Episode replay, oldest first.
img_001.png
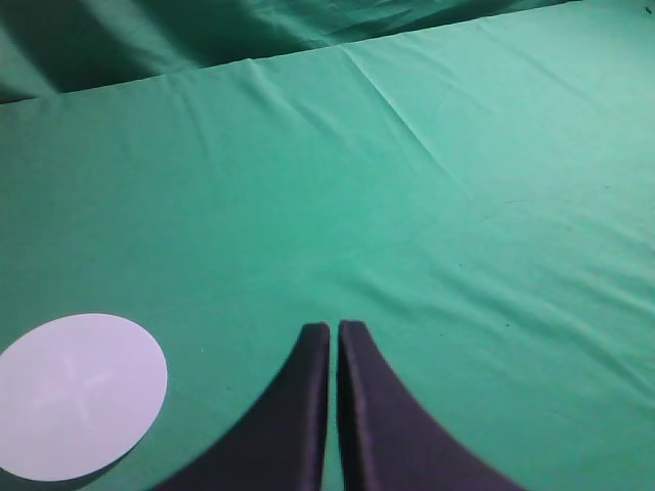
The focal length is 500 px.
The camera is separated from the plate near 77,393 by 0.346 meters.
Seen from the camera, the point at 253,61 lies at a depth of 0.675 meters.
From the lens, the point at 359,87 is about 0.631 meters away.
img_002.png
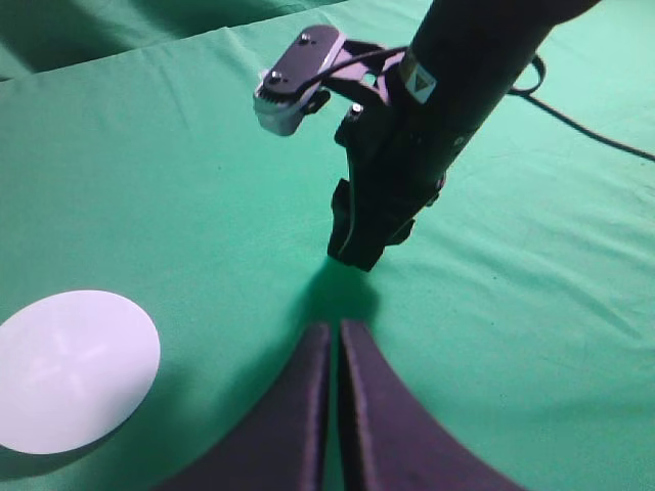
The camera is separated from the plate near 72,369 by 0.347 meters.
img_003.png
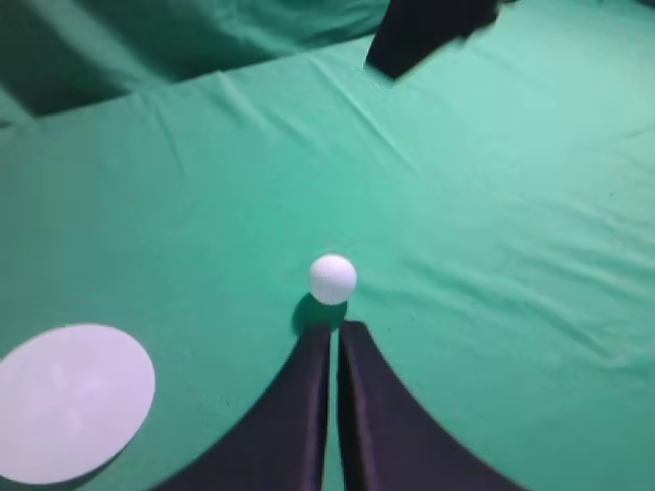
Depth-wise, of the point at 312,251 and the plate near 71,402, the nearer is the plate near 71,402.
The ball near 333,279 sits 0.394 meters from the camera.
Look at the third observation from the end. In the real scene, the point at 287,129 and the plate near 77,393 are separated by 0.341 meters, point to point.
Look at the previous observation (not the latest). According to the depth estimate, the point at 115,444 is 0.320 meters from the camera.
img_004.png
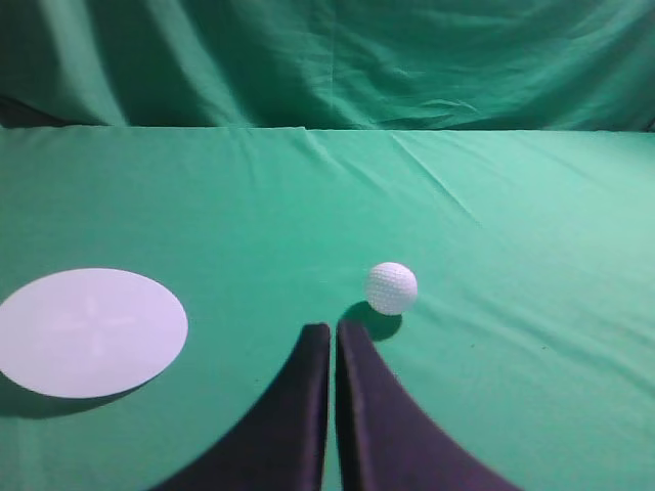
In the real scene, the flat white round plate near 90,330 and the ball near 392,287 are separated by 0.207 meters, point to point.
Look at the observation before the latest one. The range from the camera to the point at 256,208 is 0.507 meters.
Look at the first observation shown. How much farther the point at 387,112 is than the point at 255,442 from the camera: 0.523 meters.
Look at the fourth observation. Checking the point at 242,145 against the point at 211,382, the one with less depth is the point at 211,382.
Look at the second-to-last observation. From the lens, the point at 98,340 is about 0.397 meters away.
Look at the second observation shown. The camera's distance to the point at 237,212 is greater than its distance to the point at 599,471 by 0.145 meters.
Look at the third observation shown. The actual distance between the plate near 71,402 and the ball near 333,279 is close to 0.207 meters.
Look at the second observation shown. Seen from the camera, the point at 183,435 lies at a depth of 0.324 meters.
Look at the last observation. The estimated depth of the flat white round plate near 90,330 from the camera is 0.333 meters.
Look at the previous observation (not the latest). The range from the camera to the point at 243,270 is 0.450 meters.
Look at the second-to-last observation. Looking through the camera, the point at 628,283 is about 0.423 meters away.
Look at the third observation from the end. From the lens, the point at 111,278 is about 0.405 meters away.
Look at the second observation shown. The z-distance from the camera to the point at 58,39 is 0.614 meters.
